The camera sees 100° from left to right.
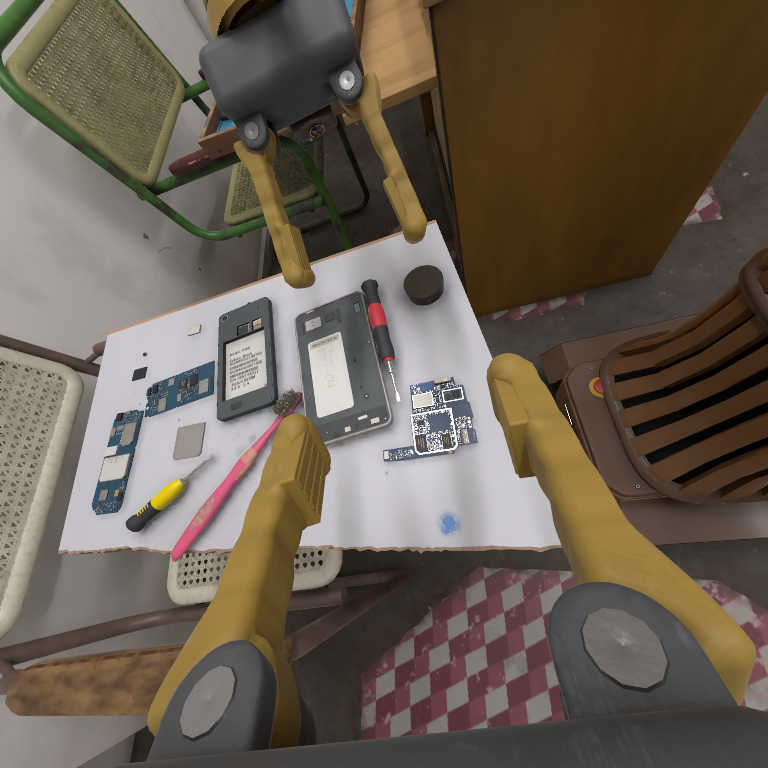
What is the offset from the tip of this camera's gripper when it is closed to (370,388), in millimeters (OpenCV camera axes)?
(-20, -10, 148)

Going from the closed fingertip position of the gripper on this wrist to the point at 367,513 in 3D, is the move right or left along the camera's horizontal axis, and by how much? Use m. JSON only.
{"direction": "left", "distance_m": 0.020}

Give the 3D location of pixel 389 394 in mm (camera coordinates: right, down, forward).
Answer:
(5, 9, 282)

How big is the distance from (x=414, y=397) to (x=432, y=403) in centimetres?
1.6

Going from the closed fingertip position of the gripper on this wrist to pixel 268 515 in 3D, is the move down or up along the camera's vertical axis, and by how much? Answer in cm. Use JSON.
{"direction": "down", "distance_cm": 2.5}

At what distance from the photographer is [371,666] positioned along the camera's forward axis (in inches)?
31.19

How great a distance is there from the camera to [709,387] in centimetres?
50.1

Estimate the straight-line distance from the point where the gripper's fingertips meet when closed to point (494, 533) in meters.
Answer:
0.139

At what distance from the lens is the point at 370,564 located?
0.879 meters

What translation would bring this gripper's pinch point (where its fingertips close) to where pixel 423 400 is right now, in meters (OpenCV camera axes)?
(0.025, 0.000, 0.131)

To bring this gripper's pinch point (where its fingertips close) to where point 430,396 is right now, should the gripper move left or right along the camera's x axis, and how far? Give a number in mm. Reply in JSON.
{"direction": "right", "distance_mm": 30}

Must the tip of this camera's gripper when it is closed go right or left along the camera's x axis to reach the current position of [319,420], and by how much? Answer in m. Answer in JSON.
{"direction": "left", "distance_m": 0.065}

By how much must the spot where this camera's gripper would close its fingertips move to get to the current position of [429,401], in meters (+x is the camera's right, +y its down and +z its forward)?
(0.029, 0.001, 0.129)

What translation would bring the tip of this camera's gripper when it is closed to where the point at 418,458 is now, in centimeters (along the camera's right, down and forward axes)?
(1.9, 4.4, 11.8)

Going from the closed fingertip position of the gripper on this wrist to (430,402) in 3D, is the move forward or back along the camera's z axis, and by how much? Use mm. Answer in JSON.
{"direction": "forward", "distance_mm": 129}

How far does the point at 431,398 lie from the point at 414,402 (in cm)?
1.4

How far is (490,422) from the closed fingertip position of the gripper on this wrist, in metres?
0.135

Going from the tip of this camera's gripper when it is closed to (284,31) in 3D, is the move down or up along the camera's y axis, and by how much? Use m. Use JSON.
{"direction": "up", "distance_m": 0.201}

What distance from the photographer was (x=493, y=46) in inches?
17.95
